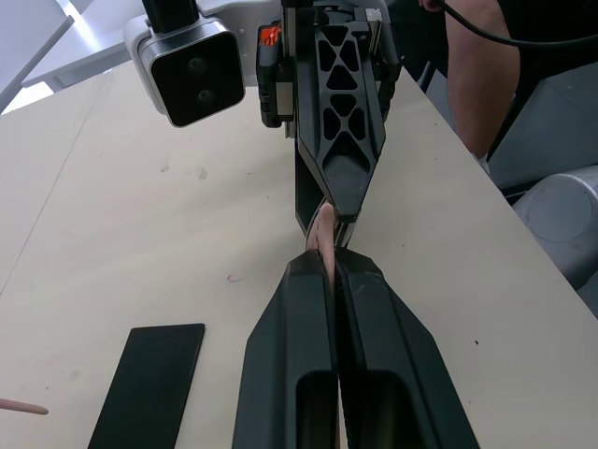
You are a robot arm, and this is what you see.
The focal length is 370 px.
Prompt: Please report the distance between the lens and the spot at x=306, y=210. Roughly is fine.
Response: The spot at x=306, y=210 sits about 16 cm away.

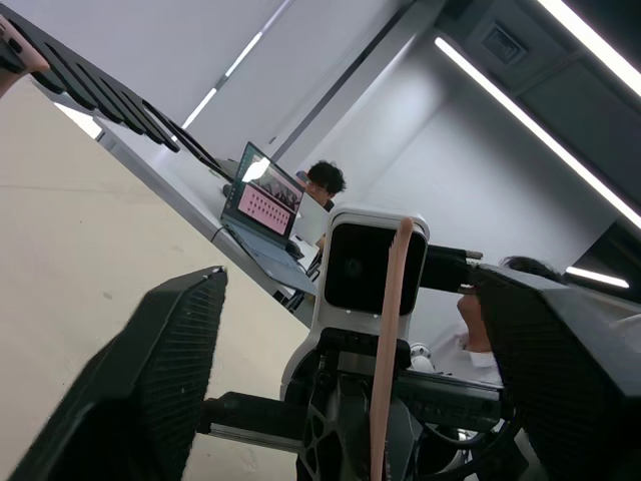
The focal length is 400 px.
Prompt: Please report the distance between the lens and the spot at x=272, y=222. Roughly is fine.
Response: The spot at x=272, y=222 sits about 122 cm away.

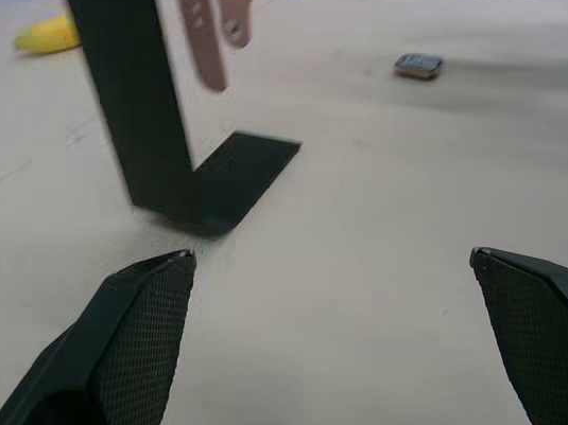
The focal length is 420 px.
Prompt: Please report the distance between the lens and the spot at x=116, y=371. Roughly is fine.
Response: The spot at x=116, y=371 sits about 6 cm away.

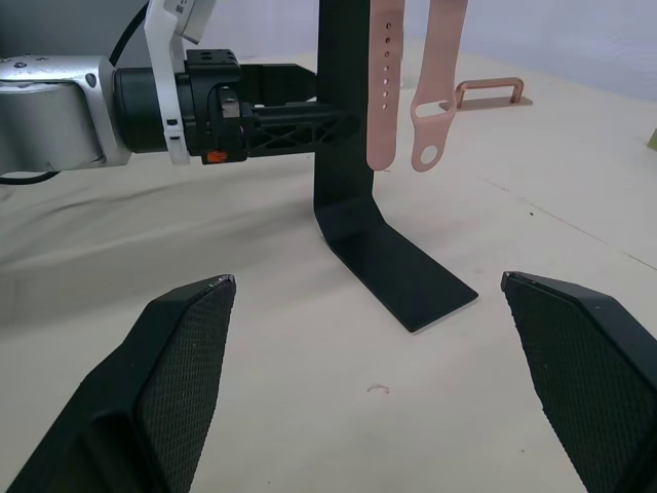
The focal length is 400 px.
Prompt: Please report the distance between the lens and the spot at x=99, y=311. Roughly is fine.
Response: The spot at x=99, y=311 sits about 23 cm away.

